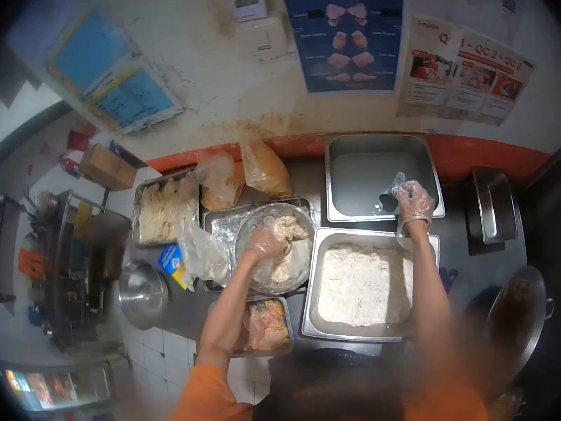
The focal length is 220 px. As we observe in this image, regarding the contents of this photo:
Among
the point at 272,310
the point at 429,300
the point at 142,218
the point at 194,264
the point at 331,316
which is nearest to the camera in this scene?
the point at 429,300

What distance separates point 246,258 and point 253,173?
22.0cm

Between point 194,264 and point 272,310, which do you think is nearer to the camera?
point 194,264

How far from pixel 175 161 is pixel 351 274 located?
0.72m

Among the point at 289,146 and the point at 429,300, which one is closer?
the point at 429,300

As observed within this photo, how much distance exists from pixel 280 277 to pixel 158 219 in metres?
0.51

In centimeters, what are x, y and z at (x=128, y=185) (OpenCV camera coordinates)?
(-206.5, -33.9, 238.2)

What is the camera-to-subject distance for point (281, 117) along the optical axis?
0.53 m

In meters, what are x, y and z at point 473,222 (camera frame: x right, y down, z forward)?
(0.849, 0.054, 0.664)

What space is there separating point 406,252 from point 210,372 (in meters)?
0.58

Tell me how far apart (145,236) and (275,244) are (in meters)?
0.60

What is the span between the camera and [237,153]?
0.66 meters

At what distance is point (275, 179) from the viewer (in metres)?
0.64

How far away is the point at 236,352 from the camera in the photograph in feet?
1.79

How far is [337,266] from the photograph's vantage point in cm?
58.3

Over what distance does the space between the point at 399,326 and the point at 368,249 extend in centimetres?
25.5

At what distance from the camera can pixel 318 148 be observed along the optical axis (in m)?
0.64

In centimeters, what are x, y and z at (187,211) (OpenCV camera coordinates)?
(-32.0, 0.3, 69.7)

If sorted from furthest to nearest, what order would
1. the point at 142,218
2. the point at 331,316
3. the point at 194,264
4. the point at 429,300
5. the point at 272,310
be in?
the point at 142,218 > the point at 272,310 > the point at 331,316 > the point at 194,264 > the point at 429,300

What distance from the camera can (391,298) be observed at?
519 mm

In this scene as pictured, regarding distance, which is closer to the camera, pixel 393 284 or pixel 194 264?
pixel 194 264

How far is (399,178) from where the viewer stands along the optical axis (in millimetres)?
469

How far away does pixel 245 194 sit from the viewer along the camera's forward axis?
0.75 metres
